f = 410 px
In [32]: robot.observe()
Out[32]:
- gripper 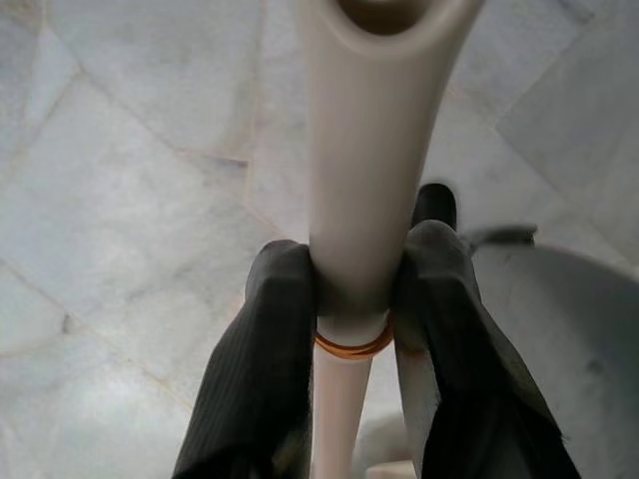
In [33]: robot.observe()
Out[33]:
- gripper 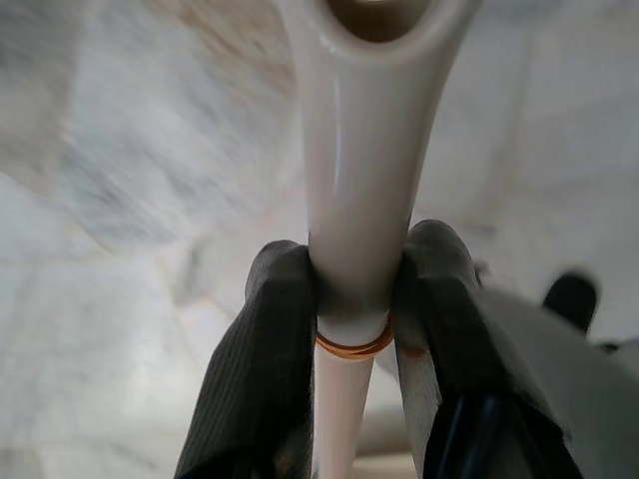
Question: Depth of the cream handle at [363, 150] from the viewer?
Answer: 2.5 inches

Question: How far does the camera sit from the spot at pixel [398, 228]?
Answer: 3.0 inches

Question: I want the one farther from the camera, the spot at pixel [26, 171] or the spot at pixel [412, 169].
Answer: the spot at pixel [26, 171]

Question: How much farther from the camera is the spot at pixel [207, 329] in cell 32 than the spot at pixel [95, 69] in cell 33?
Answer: 3.6 inches

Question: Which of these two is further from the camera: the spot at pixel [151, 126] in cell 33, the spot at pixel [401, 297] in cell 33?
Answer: the spot at pixel [151, 126] in cell 33

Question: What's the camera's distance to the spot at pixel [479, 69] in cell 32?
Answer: 21.6 inches

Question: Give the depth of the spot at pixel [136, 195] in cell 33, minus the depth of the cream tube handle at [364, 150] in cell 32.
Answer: 20.8 inches

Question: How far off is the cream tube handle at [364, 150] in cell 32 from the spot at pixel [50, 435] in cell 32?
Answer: 33.8 inches

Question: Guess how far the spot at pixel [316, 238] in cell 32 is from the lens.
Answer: 3.3 inches

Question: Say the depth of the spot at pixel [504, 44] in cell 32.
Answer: 21.4 inches

